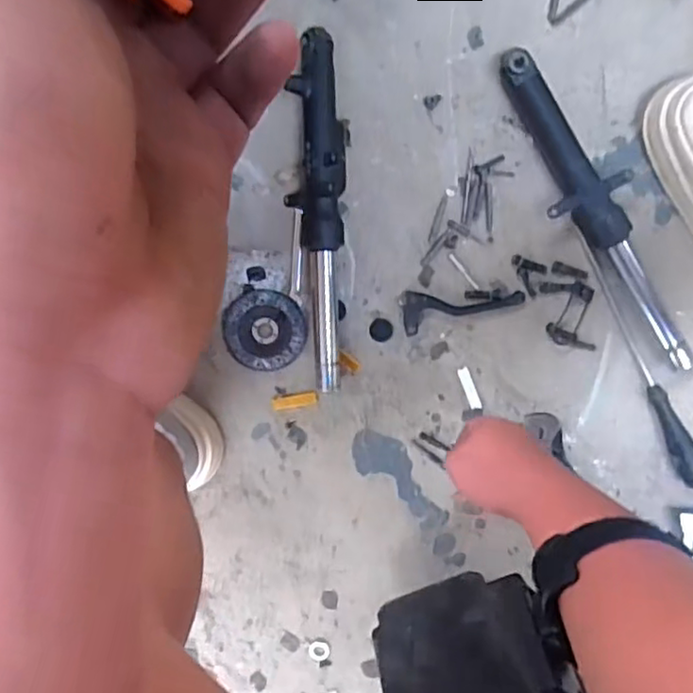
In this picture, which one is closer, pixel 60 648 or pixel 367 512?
pixel 60 648

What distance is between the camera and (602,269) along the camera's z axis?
66.0 cm

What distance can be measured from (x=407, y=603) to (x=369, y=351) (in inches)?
10.31

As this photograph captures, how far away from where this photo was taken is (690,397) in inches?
26.56

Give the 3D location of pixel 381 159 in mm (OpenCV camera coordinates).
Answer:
(37, -198, 673)

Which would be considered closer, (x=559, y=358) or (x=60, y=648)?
(x=60, y=648)

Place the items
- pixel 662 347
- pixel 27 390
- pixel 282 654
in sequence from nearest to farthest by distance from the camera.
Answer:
pixel 27 390, pixel 662 347, pixel 282 654

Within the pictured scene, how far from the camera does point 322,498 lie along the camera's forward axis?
2.311 ft

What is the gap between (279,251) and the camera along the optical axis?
68.6 centimetres

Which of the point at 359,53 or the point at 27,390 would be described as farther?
the point at 359,53

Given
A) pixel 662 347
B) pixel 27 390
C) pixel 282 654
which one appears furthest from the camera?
pixel 282 654

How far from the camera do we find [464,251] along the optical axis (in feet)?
2.211

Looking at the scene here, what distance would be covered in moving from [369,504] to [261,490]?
0.120m

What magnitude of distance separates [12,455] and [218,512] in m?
0.625

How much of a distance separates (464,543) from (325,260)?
1.124ft

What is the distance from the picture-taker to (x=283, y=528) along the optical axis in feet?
2.327

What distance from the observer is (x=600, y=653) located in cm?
30.8

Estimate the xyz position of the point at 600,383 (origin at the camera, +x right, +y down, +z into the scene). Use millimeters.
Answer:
(271, 40, 678)

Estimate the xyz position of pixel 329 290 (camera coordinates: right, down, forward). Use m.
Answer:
(-0.017, -0.058, 0.660)

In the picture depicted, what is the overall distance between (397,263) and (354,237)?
0.178 ft

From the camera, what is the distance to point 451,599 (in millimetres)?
628

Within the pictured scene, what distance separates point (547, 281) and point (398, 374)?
0.604ft

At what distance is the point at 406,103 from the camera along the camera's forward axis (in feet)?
2.192
